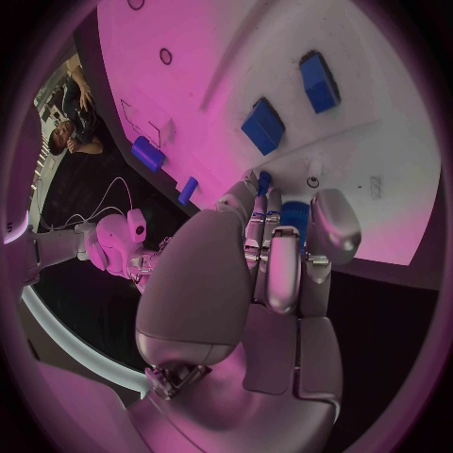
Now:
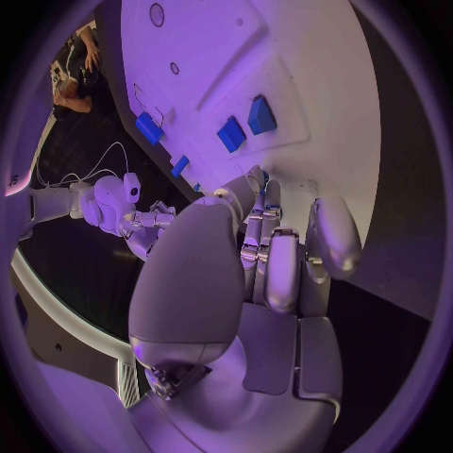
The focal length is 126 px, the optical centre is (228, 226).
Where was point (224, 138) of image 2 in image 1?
[254, 133]
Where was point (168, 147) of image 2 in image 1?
[172, 172]
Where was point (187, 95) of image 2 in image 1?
[187, 89]
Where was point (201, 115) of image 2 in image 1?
[209, 116]
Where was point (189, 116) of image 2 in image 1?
[192, 123]
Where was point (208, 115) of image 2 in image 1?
[220, 111]
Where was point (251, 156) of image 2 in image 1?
[288, 158]
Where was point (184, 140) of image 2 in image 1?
[190, 158]
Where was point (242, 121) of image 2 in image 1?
[278, 102]
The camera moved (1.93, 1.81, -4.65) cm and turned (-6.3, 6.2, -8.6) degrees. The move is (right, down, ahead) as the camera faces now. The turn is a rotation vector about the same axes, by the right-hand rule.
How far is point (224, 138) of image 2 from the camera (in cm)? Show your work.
Match in image 1: (254, 133)
Lens distortion: too large to triangulate
Depth by eye ≈ 10.5 cm
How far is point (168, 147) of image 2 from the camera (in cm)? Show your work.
Match in image 1: (172, 172)
Lens distortion: too large to triangulate
Depth by eye ≈ 26.7 cm
